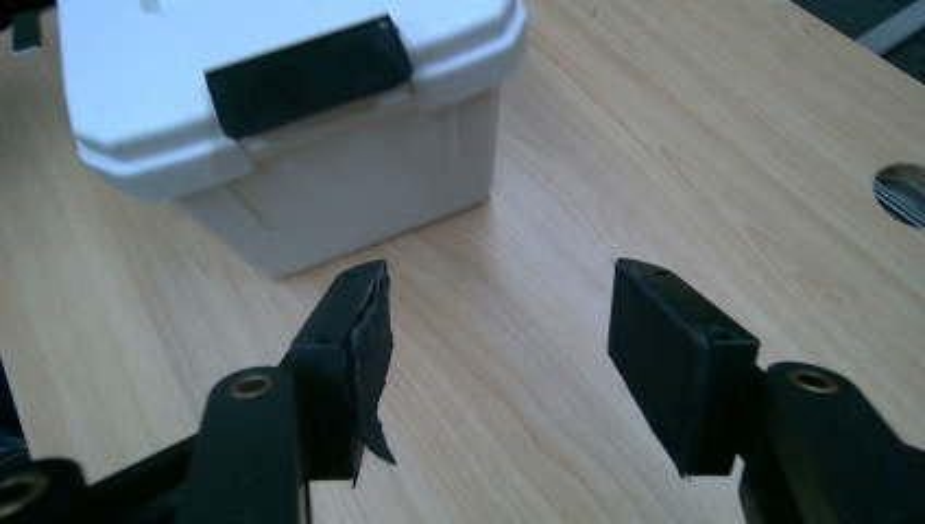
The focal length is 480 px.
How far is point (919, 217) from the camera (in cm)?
29.2
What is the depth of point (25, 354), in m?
0.282
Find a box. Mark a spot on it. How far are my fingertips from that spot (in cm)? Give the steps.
Where the fingertips would meet: pixel (499, 289), depth ≈ 11.2 cm
Box: pixel (330, 184), depth ≈ 22.5 cm
Ahead = object depth - fingertip depth = 22.5 - 11.2 = 11.3 cm
Right of the fingertips ≈ -7.1 cm
Down from the fingertips ≈ -4.3 cm
Total distance = sqrt(ahead^2 + right^2 + down^2) = sqrt(11.3^2 + (-7.1)^2 + (-4.3)^2) = 14.0 cm
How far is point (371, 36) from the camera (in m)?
0.162
